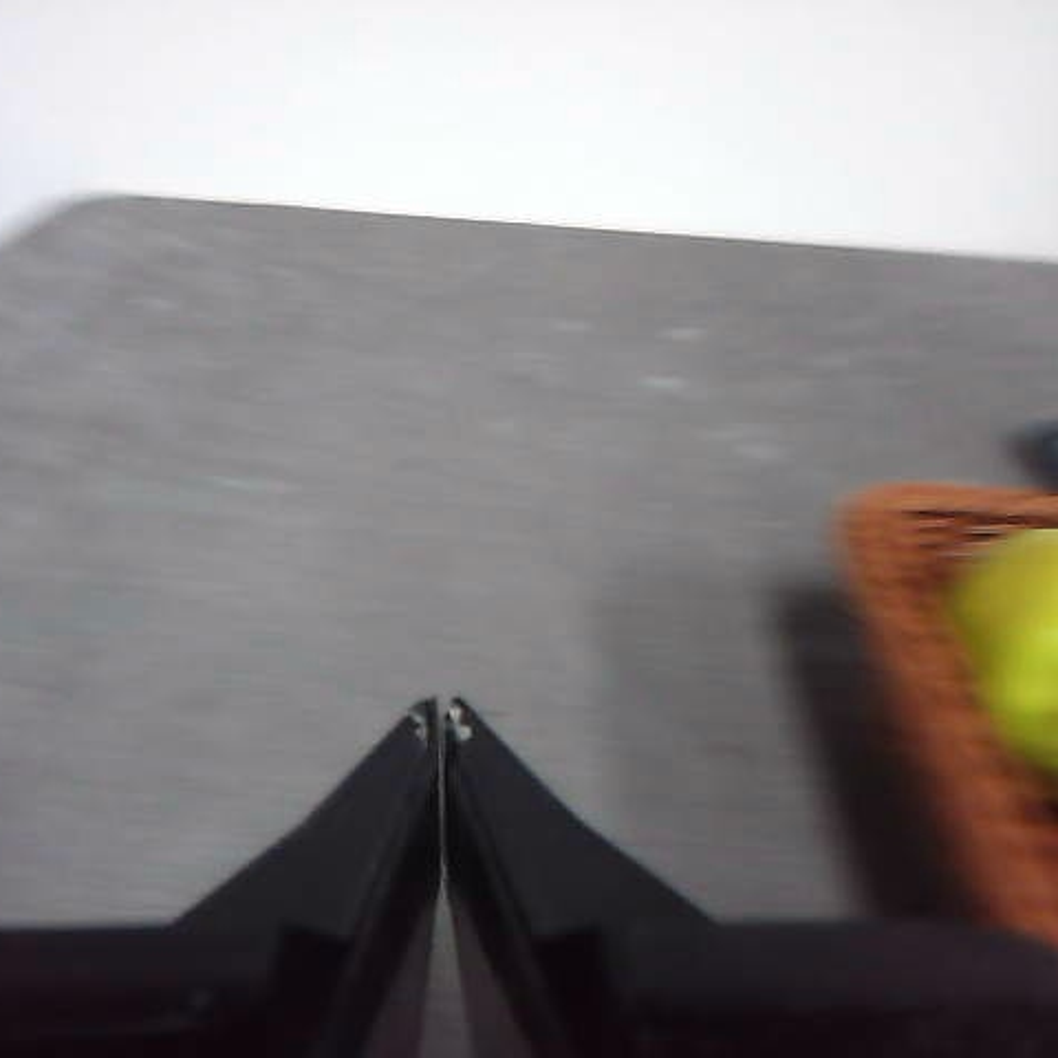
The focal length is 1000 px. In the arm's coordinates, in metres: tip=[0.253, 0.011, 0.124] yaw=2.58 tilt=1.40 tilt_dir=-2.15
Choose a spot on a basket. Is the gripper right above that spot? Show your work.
Basket: pixel (1045, 869)
Going straight down, the gripper lands: below the image
Error right in the image ≈ 0.120 m
Error up in the image ≈ 0.032 m
Image right, in the arm's axes = (cos(yaw), sin(yaw)) = (cos(2.58), sin(2.58)) = (-0.846, 0.533)
Image up, in the arm's axes = (-sin(yaw), cos(yaw)) = (-0.533, -0.846)
Move = error right · image right + error up · image up = 0.120 · (-0.846, 0.533) + 0.032 · (-0.533, -0.846) = (-0.119, 0.037) m
Goal = tip + move = (0.253, 0.011) + (-0.119, 0.037) = (0.134, 0.048) m
Length of the move = √((-0.119)² + 0.037²) = 0.125 m
Lined up (within 0.02 m)? 0.125 ≥ 0.02, so no
